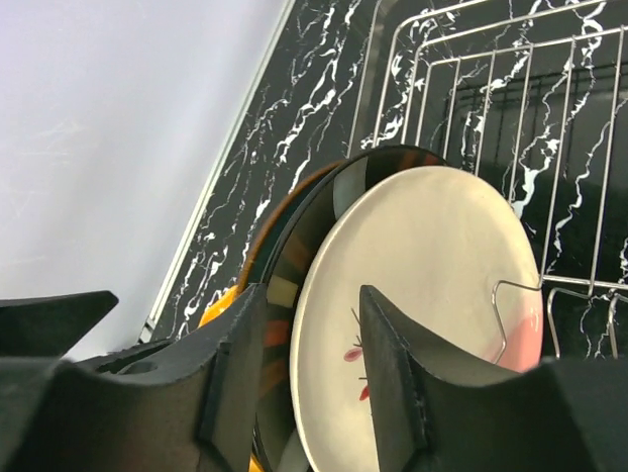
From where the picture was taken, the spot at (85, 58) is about 493 millimeters away.
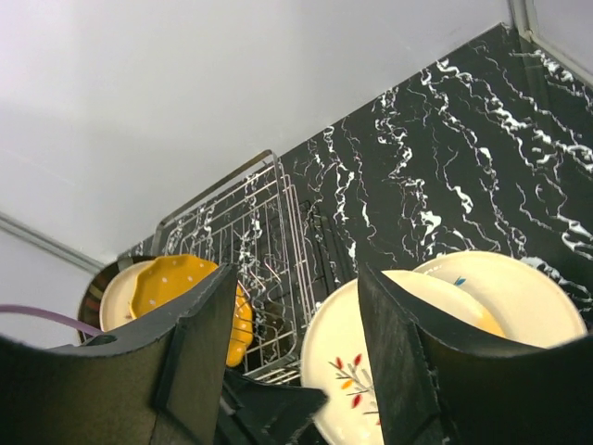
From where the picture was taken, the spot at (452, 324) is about 85 millimeters away.
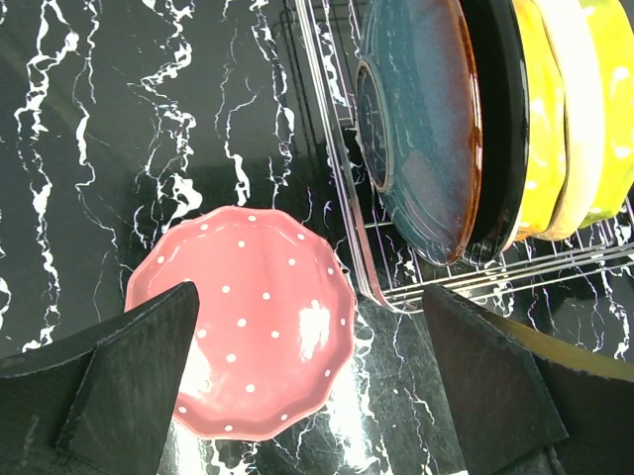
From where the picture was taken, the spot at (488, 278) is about 395 millimeters away.
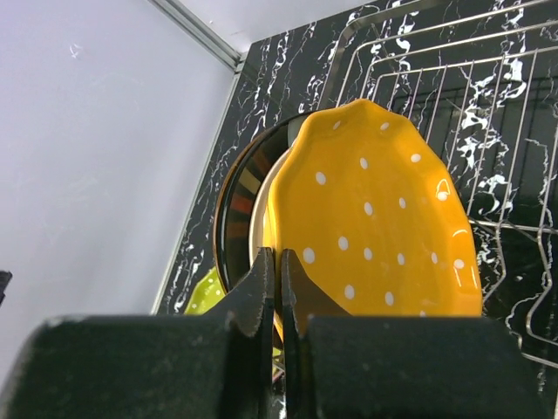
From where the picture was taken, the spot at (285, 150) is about 280 millimeters away.
